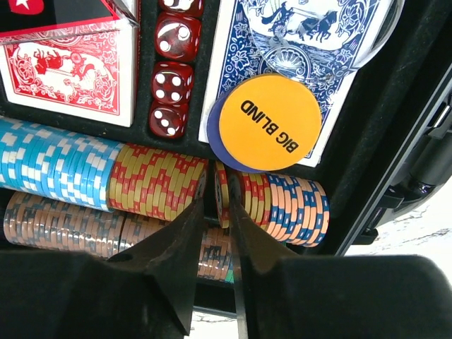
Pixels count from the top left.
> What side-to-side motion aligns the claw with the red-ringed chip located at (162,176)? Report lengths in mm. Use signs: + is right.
-27
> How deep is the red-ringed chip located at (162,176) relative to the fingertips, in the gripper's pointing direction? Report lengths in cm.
0.9
